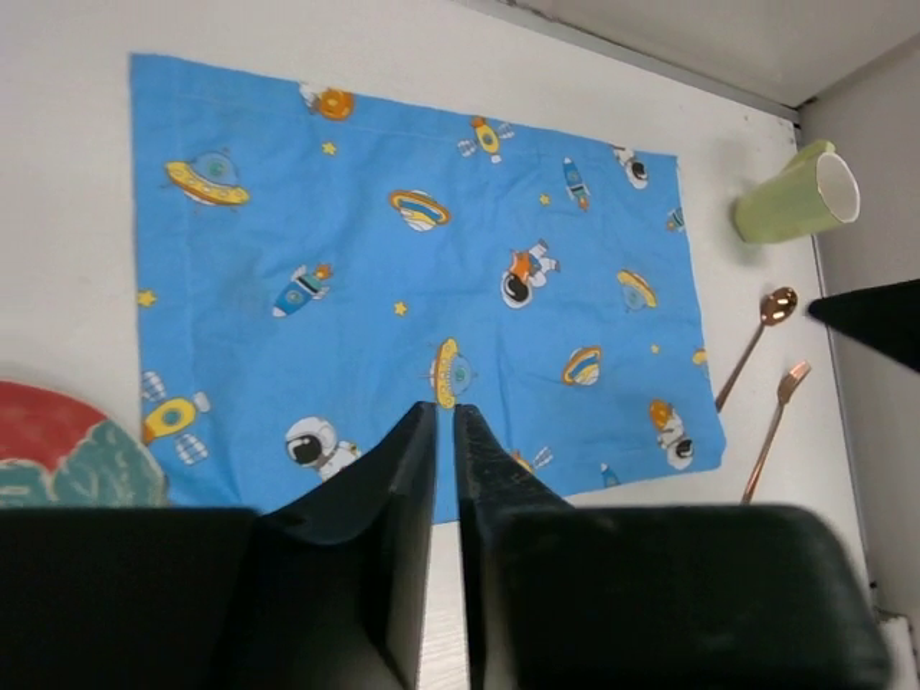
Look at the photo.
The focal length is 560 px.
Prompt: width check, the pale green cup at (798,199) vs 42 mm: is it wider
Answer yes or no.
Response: yes

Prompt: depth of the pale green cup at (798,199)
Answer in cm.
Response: 61.5 cm

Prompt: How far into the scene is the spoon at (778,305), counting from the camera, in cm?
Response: 69.2 cm

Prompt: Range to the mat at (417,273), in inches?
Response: 18.4 in

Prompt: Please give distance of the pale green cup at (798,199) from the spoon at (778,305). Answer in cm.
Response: 13.7 cm

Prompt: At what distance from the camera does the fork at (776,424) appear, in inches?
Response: 26.6 in

